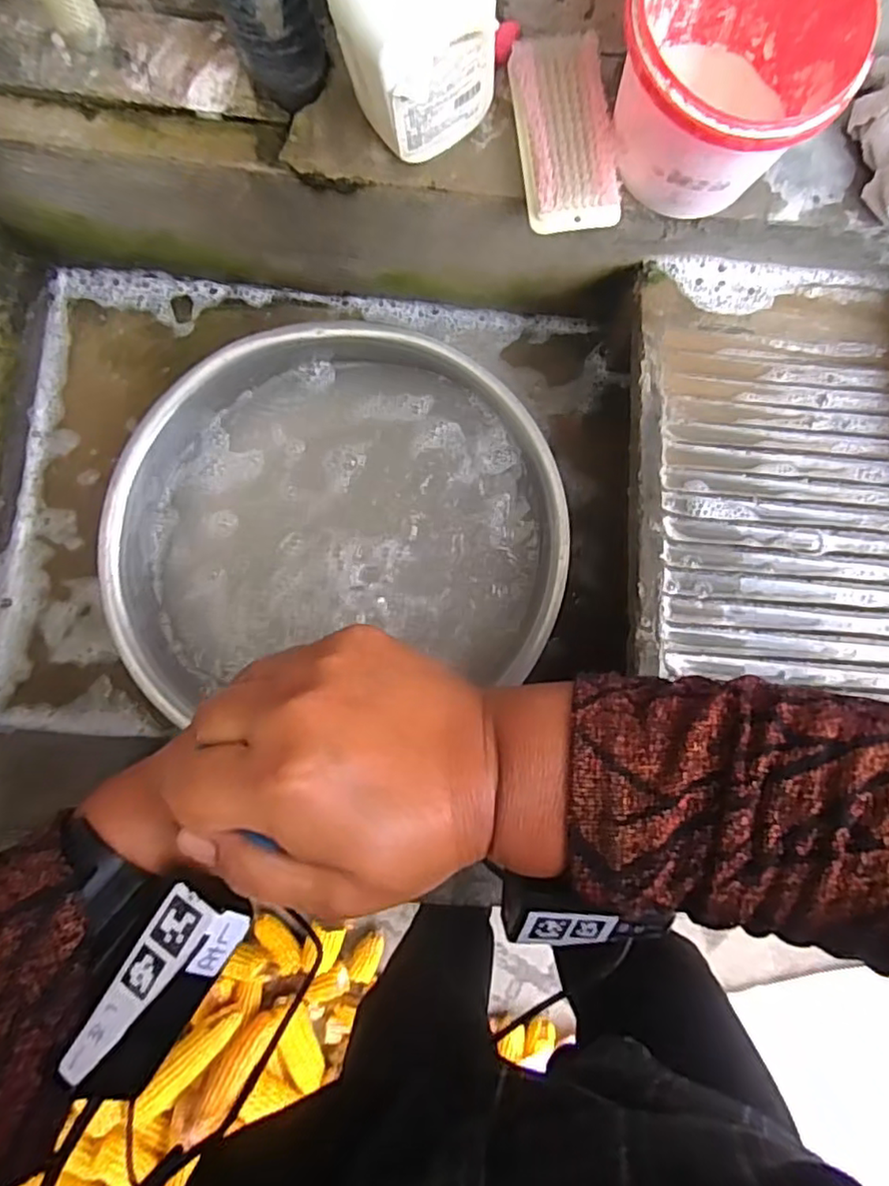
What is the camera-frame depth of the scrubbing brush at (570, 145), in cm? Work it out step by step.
Opposite edges: (550, 36), (578, 231)
Real size across the line of sight ≈ 13.7 cm
Size in pixels = √((578 − 550)² + (231 − 36)²) = 197 px
Focal length ≈ 630 px
Depth = focal length × real size / size in pixels = 630 × 13.7 / 197 = 43.8 cm
